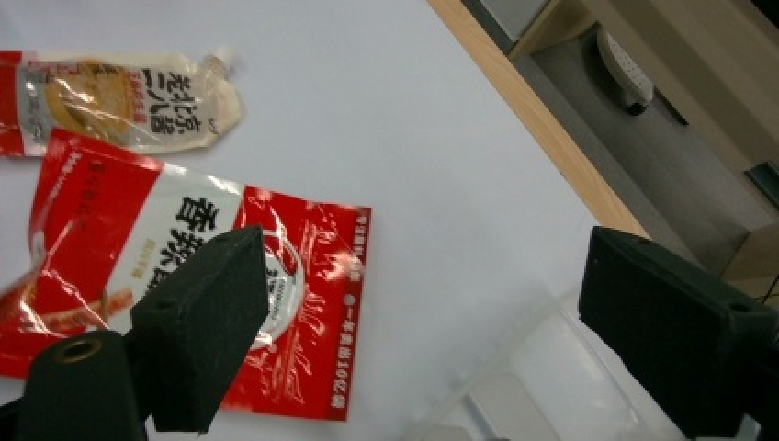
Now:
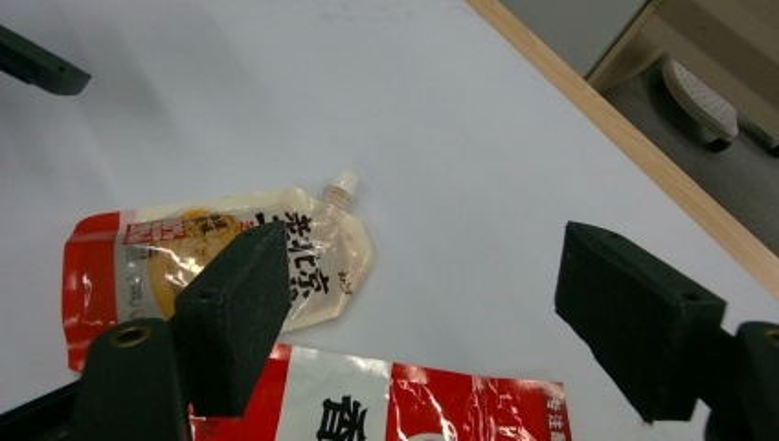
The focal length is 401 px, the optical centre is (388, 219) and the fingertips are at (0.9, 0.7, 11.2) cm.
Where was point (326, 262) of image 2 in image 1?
[201, 112]
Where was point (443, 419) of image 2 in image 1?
[278, 223]
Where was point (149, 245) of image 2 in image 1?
[46, 74]
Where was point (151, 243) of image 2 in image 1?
[48, 73]
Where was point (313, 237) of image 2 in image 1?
[191, 93]
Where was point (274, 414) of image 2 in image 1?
[141, 198]
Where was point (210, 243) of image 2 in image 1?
[100, 82]
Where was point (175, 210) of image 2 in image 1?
[72, 56]
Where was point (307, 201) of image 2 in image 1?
[190, 65]
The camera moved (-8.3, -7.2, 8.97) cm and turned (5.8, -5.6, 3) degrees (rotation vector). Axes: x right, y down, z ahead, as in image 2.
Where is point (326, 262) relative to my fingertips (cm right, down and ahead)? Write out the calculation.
Same point in image 1: (201, 112)
Lens distortion: small
Corrected for the turn = (201, 112) rotated by (-5.8, 5.6, -3) degrees = (246, 166)
Parallax in y = 166 - 262 = -96 px
Pixels from centre = 166 - 219 = -53 px
Depth = (focal length * move down - pixels from centre * move ahead) / parallax = (401 * (-7.2) - (-53) * 8.97) / (-96) = (-2887.2 - (-475.41)) / (-96) = -2411.79 / (-96) = 25.1 cm
Right of the camera = (x - centre x) * depth / focal length = (326 - 388) * 25.1 / 401 = -3.9 cm
Down from the camera = (y - centre y) * depth / focal length = (262 - 219) * 25.1 / 401 = 2.7 cm
Offset = (right, down, depth) - fingertips = (-3.9, 2.7, 25.1) - (0.9, 0.7, 11.2) = (-4.8, 2.0, 13.9) cm
Between the fingers? no
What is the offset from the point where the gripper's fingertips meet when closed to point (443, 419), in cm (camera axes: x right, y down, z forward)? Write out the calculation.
Same point in image 1: (278, 223)
Lens distortion: small
Corrected for the turn = (278, 223) rotated by (-5.8, 5.6, -3) degrees = (320, 268)
Parallax in y = 268 - 419 = -151 px
Pixels from centre = 268 - 219 = 49 px
Depth = (focal length * move down - pixels from centre * move ahead) / parallax = (401 * (-7.2) - 49 * 8.97) / (-151) = (-2887.2 - 439.53) / (-151) = -3326.73 / (-151) = 22.0 cm
Right of the camera = (x - centre x) * depth / focal length = (443 - 388) * 22.0 / 401 = 3.0 cm
Down from the camera = (y - centre y) * depth / focal length = (419 - 219) * 22.0 / 401 = 11.0 cm
Offset = (right, down, depth) - fingertips = (3.0, 11.0, 22.0) - (0.9, 0.7, 11.2) = (2.1, 10.3, 10.8) cm
Between the fingers? no
